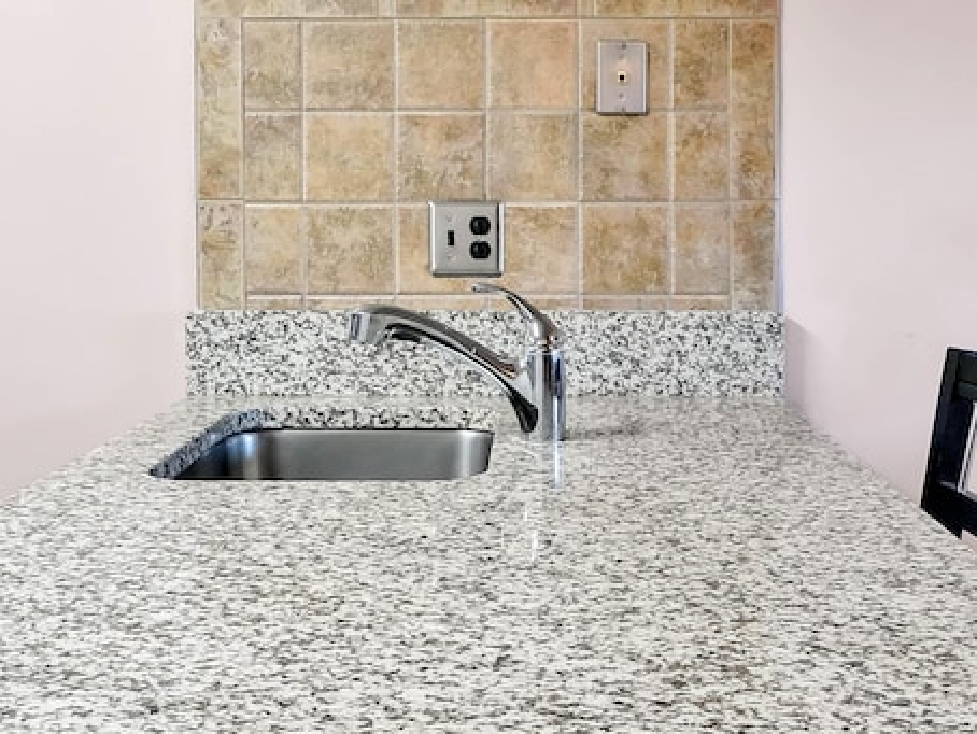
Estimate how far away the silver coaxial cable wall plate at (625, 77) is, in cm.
196.5
